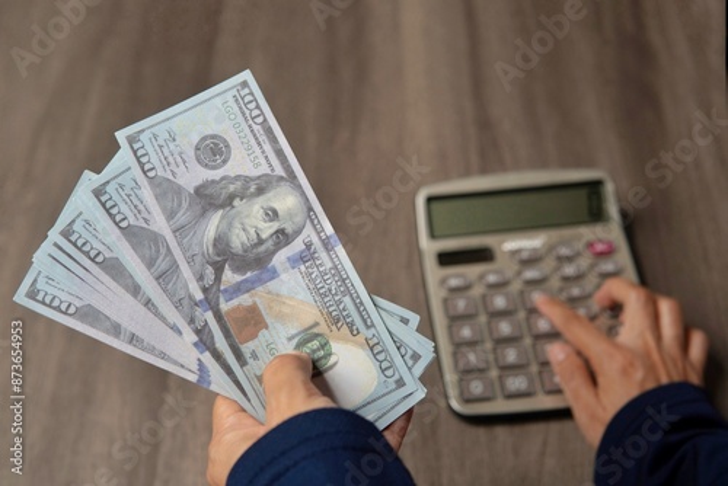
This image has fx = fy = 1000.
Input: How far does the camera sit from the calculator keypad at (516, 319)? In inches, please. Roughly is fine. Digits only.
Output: 27
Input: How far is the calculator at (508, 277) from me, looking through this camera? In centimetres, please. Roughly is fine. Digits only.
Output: 70
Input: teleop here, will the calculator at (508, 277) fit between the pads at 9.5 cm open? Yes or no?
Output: no
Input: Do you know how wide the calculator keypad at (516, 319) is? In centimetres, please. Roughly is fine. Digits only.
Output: 14
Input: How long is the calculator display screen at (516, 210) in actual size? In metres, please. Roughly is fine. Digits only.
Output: 0.12
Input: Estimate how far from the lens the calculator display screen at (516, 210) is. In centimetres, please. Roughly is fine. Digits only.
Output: 71
